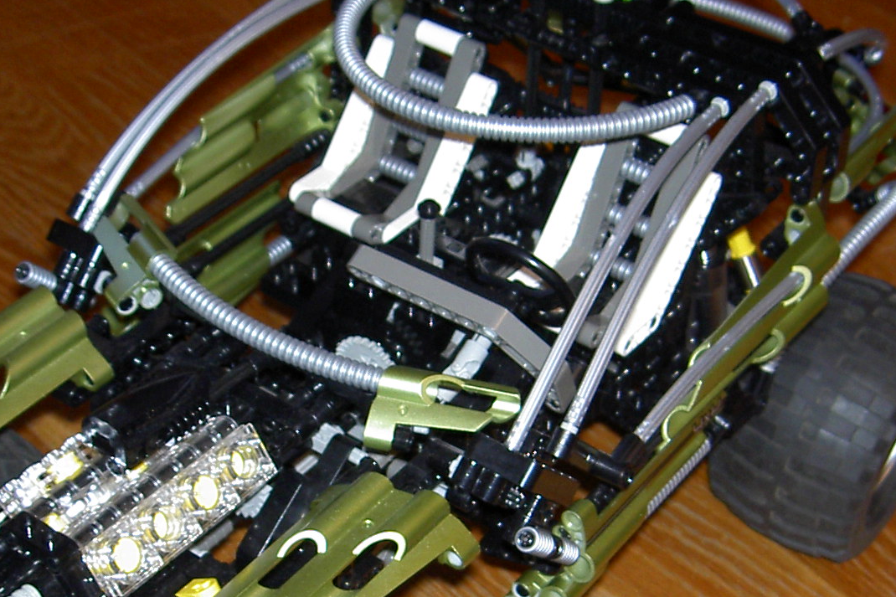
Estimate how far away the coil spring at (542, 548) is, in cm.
54.1
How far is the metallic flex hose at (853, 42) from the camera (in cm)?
57.9
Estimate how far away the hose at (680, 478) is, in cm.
57.0
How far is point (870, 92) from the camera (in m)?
0.635
